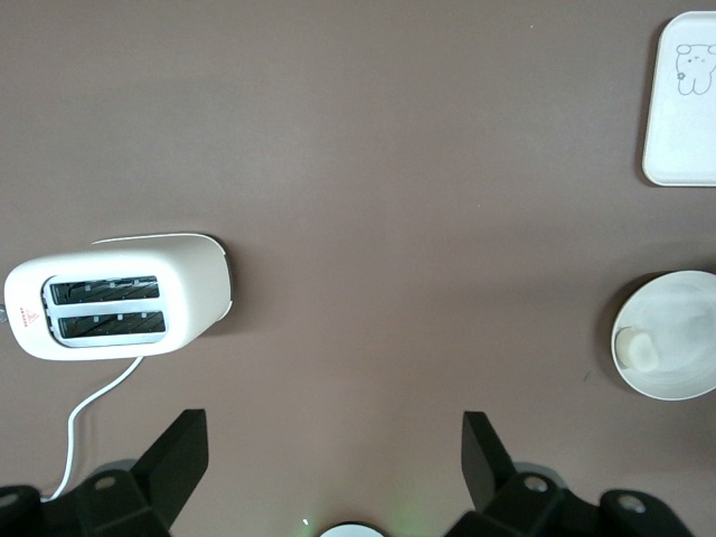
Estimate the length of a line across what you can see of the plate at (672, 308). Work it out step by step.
Real size ≈ 18.8 cm
Opposite edges: (663, 276), (663, 398)
Size in the image = 398 - 276 = 122 px
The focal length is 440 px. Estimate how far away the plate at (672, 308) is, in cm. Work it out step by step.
Distance from the camera = focal length × real size / size in the image = 440 × 18.8 / 122 = 67.8 cm
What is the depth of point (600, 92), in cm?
59.1
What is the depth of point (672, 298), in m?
0.644
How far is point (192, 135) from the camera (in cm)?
61.7
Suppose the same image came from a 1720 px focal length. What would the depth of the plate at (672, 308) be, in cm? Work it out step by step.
Distance from the camera = focal length × real size / size in the image = 1720 × 18.8 / 122 = 265.0 cm
